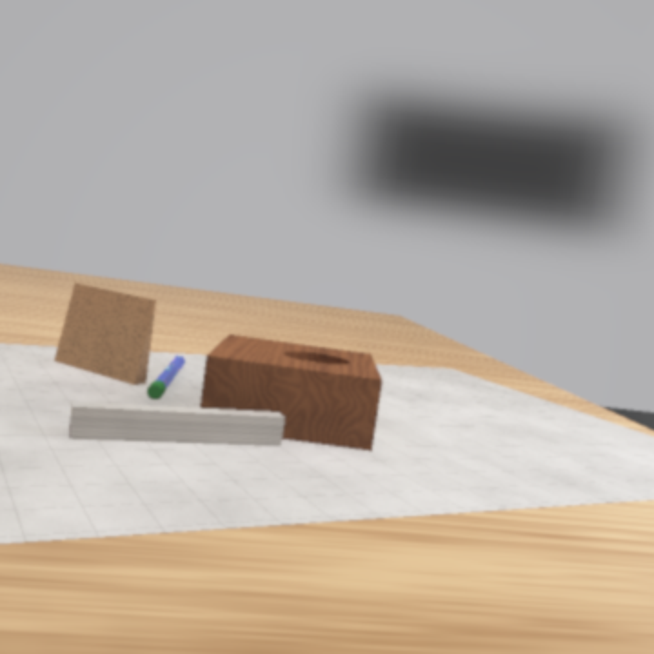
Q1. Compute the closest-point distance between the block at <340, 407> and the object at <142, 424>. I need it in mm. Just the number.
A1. 5

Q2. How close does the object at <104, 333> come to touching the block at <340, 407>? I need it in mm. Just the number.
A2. 49

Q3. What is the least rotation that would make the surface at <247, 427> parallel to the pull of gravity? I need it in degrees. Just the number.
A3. 0

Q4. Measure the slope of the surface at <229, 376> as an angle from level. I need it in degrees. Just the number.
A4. 90

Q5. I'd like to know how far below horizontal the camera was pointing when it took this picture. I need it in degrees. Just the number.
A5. 6

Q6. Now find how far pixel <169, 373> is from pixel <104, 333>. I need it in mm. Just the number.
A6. 55

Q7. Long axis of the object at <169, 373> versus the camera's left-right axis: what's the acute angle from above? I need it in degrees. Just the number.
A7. 86

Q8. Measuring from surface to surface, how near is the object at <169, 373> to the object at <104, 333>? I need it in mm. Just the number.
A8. 7

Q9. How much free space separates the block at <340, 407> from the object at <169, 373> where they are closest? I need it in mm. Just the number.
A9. 29

